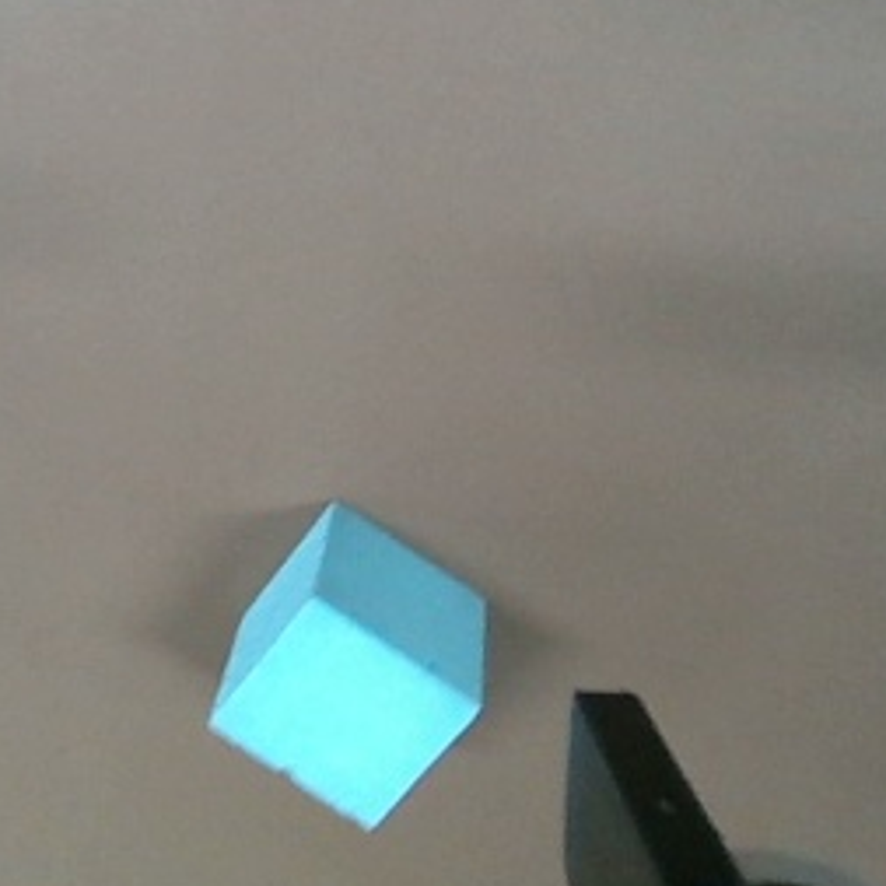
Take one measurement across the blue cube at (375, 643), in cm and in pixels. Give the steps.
Real size ≈ 8.1 cm
Endpoints: (288, 774), (430, 561)
Apparent size = √((430 - 288)² + (774 - 561)²) = 256 px
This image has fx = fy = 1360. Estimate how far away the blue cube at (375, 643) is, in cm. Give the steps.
Depth = focal length × real size / apparent size = 1360 × 8.1 / 256 = 43.0 cm
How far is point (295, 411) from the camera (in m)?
0.446
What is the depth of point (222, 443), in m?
0.454
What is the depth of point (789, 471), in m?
0.425
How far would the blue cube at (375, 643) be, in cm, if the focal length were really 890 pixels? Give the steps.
Depth = focal length × real size / apparent size = 890 × 8.1 / 256 = 28.2 cm
